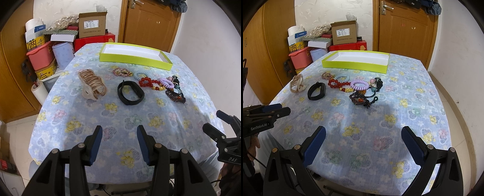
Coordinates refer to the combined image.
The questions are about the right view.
The spot at x=382, y=134 lies at roughly 0.164 meters from the camera.
Looking at the spot at x=395, y=72 and the spot at x=380, y=154, the camera sits closer to the spot at x=380, y=154.
The camera is separated from the spot at x=389, y=103 by 0.218 meters.
